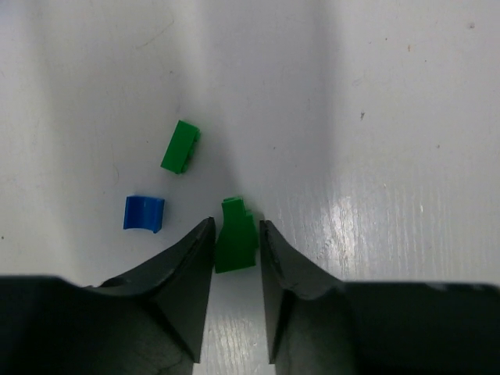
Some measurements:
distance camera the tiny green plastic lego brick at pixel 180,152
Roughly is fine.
6 inches
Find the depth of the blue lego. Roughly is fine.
6 inches
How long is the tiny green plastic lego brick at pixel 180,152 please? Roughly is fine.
1 inch
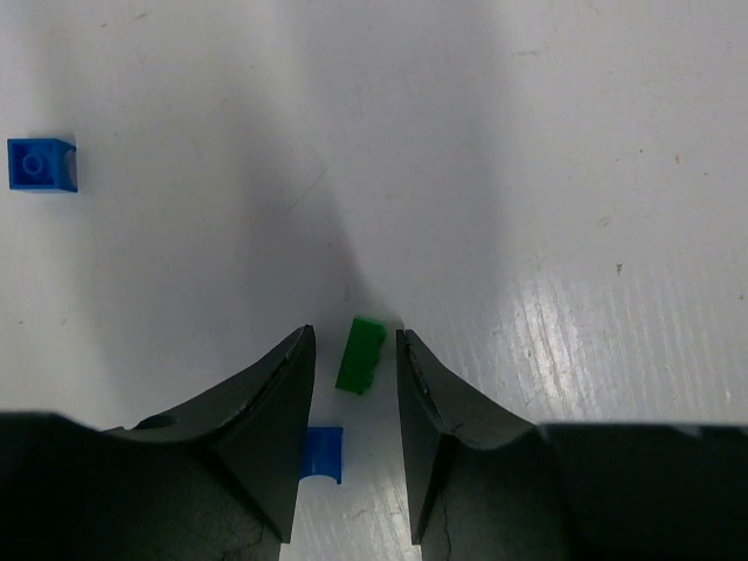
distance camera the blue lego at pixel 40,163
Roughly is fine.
6 inches
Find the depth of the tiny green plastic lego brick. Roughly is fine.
6 inches
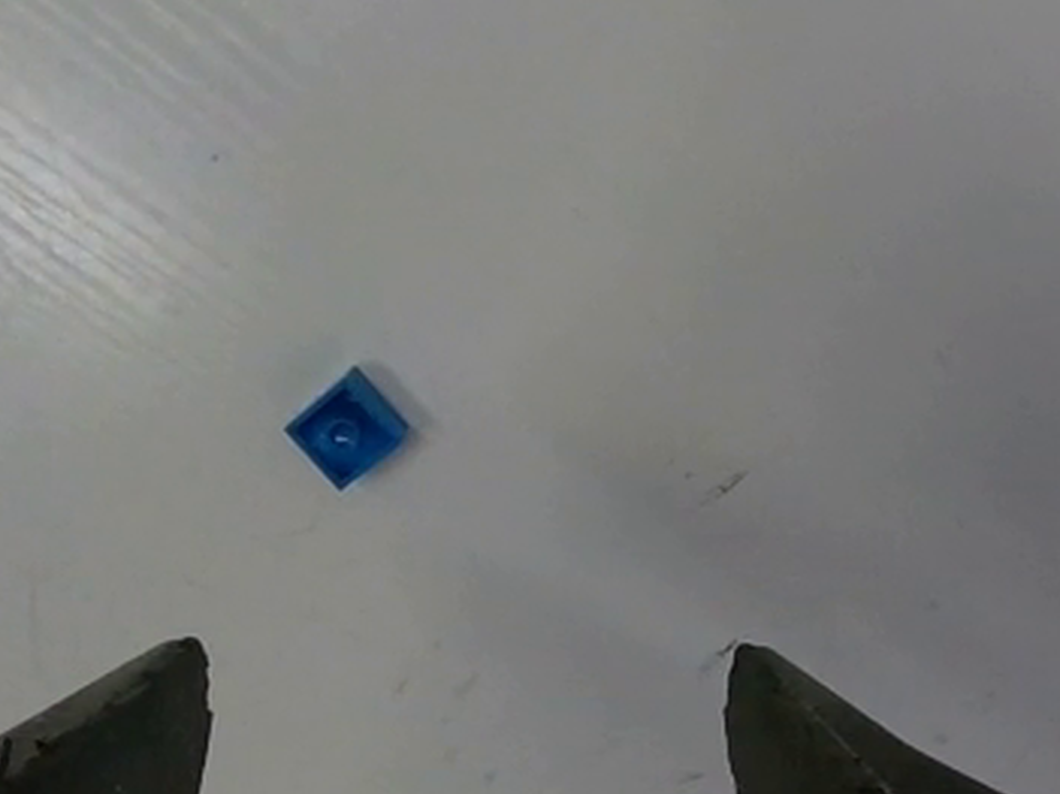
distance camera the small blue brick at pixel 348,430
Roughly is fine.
9 inches
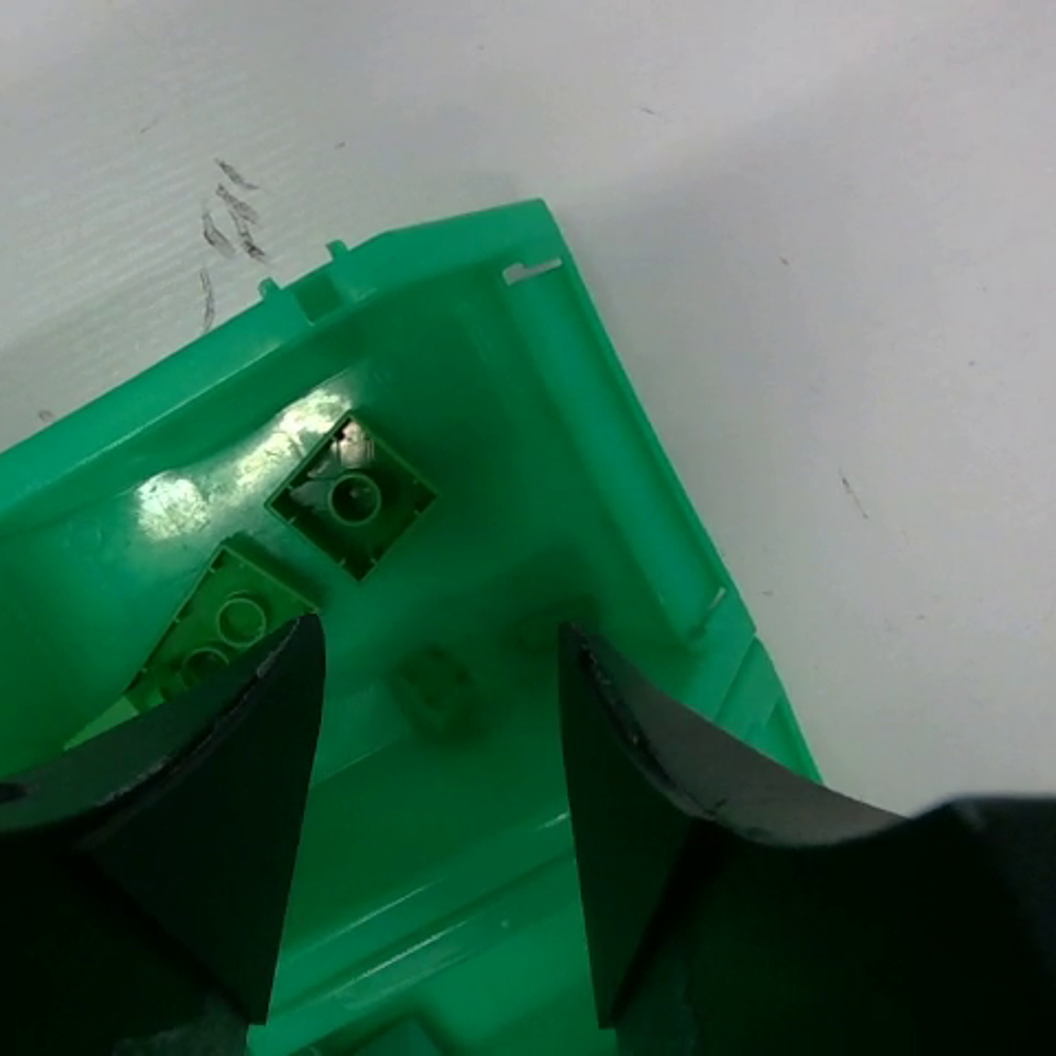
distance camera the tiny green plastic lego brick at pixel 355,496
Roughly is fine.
9 inches
